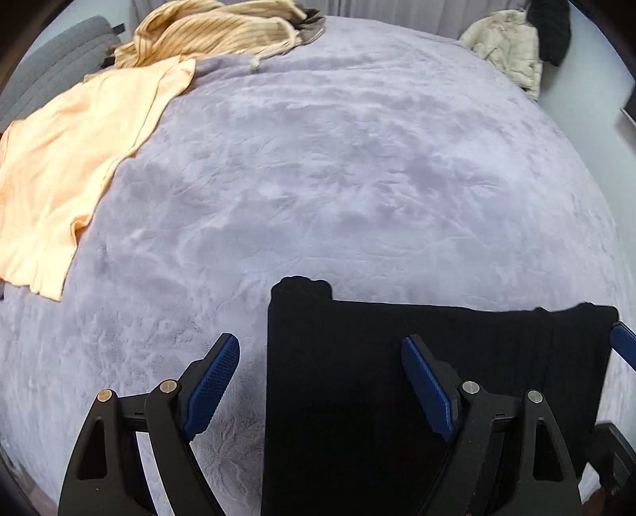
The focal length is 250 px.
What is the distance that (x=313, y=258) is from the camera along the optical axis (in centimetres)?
18.4

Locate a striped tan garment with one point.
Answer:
[214, 31]

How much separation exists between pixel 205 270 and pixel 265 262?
0.050 meters

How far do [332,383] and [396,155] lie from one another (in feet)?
0.725

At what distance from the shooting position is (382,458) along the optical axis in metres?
0.094

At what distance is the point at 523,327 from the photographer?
12.2cm

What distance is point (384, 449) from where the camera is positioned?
0.317ft

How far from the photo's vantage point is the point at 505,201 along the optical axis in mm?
211

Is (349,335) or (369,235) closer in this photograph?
(349,335)

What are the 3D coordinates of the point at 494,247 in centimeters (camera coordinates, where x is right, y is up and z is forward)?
(16.5, 2.1, 18.8)

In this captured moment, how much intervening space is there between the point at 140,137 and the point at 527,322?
1.661 ft

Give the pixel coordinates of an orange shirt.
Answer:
(67, 167)

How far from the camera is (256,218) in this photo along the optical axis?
0.646 ft

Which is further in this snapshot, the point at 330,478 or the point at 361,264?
the point at 361,264

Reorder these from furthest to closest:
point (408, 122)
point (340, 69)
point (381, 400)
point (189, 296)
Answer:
point (340, 69), point (408, 122), point (189, 296), point (381, 400)

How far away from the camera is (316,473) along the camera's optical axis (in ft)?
0.295

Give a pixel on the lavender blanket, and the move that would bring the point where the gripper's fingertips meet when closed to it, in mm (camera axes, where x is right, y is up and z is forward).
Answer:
[318, 178], offset (-1, 119, 85)

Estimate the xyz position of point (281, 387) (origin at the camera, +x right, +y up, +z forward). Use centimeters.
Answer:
(-1.9, -5.7, 10.9)

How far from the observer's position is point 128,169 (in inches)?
8.54

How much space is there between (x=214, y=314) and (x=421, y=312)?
0.139 m
